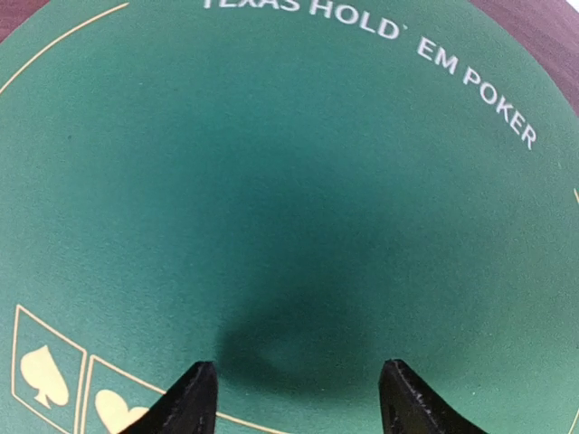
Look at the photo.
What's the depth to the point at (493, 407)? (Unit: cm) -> 10.4
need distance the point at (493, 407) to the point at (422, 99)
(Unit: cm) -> 14.4
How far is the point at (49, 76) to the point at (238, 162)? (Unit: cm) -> 10.4
